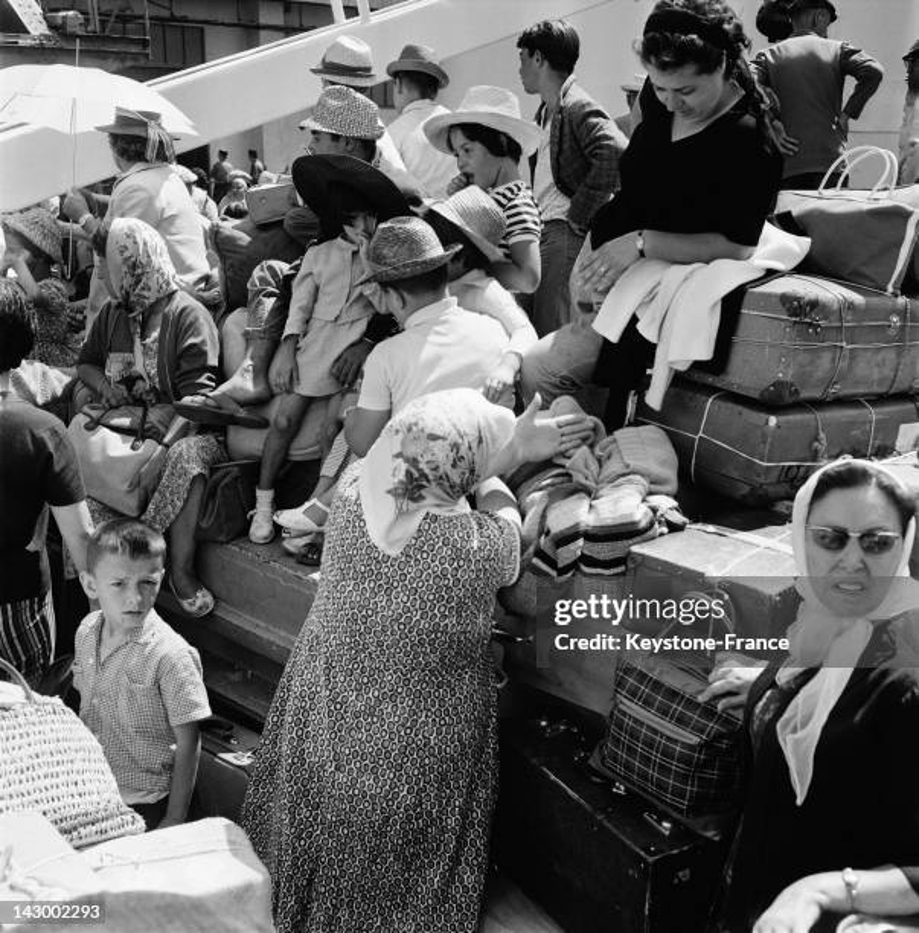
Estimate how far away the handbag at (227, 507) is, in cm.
442.2
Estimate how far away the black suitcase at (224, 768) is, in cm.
394.9
